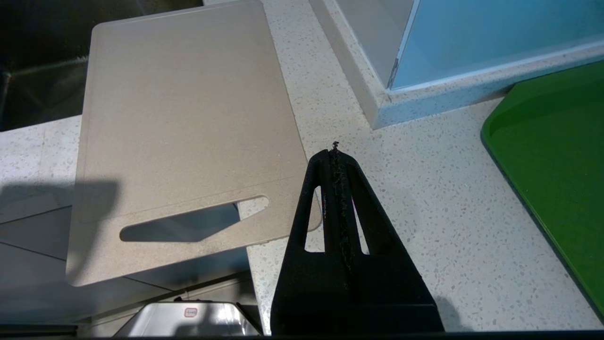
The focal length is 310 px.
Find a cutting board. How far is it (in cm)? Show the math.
Pixel: (191, 144)
Edge pixels: (78, 157), (291, 108)
Size in pixels = √((291 - 78)² + (157 - 108)²) = 219 px
True size ≈ 26.2 cm
Depth = focal length · true size / size in pixels = 310 · 26.2 / 219 = 37.1 cm
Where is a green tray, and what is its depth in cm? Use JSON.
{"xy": [544, 125], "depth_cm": 37.3}
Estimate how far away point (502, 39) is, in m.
0.312
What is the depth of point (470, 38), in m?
0.297
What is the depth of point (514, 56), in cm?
34.5
